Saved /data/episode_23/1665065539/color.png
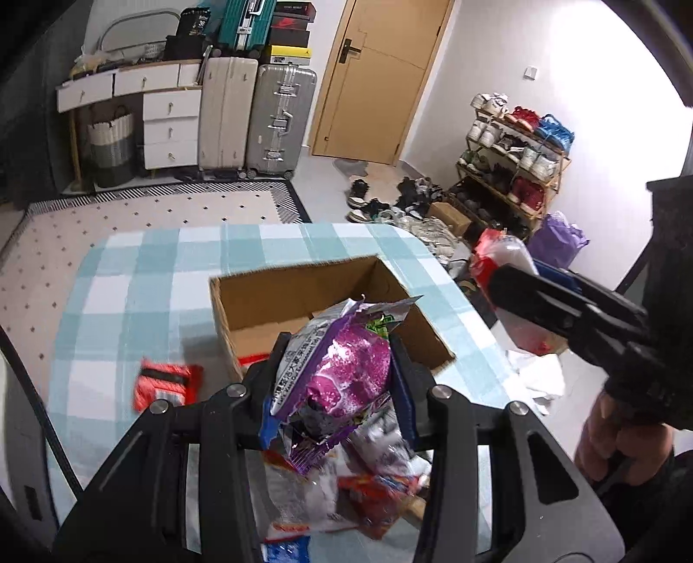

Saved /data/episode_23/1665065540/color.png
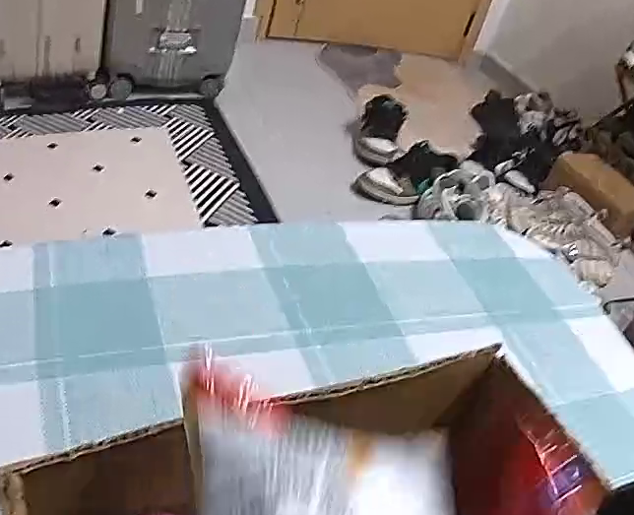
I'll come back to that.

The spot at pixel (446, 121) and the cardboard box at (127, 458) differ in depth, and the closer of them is the cardboard box at (127, 458).
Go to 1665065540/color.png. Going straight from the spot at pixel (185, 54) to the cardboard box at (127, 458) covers 1682 millimeters.
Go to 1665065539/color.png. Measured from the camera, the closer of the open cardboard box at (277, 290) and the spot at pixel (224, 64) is the open cardboard box at (277, 290).
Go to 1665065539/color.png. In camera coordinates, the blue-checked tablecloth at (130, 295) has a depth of 330 millimeters.
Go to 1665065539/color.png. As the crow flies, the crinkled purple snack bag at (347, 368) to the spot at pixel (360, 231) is 549 millimeters.
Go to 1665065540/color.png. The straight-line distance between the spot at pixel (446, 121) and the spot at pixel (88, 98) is 1241 millimeters.
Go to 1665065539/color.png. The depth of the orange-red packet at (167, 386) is 234 millimeters.
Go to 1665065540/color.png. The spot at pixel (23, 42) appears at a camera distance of 1489 millimeters.
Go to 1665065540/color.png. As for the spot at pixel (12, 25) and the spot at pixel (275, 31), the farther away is the spot at pixel (275, 31).
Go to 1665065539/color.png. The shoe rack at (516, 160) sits 1294 millimeters from the camera.
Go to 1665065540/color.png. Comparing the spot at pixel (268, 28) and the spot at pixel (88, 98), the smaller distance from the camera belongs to the spot at pixel (88, 98).
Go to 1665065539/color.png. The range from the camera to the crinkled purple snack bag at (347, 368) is 101 millimeters.
